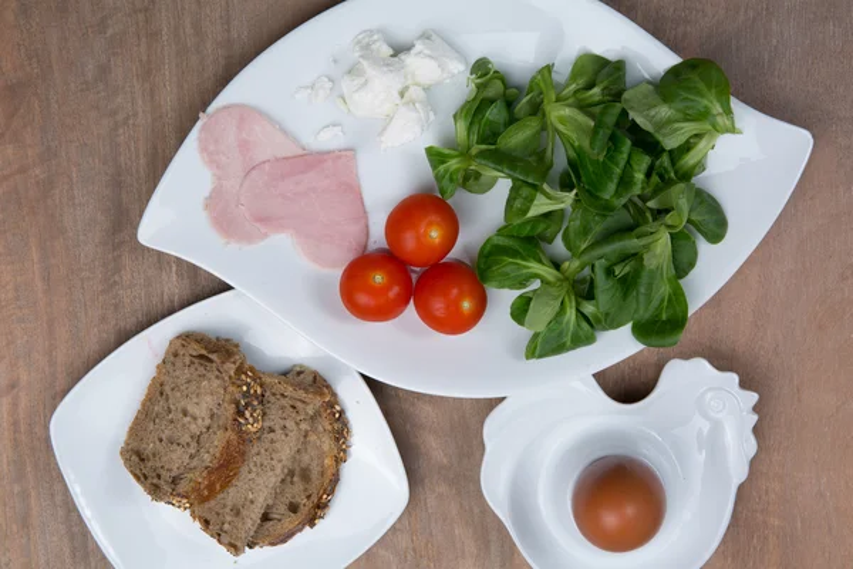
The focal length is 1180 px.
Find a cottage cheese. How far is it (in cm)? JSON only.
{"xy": [397, 83], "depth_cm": 54.1}
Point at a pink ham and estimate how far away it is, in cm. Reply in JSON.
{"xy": [236, 158], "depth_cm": 55.8}
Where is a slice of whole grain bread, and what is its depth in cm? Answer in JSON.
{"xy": [282, 467], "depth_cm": 57.0}
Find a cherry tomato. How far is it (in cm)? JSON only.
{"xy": [421, 229], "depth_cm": 53.3}
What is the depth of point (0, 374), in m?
0.593
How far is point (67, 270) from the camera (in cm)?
58.5
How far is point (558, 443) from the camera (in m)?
0.578
